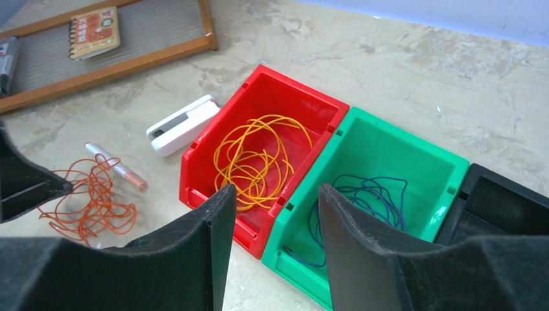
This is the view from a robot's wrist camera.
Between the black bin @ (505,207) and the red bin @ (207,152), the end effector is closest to the red bin.
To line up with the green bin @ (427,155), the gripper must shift right.
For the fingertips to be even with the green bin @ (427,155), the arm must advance 8.6 cm.
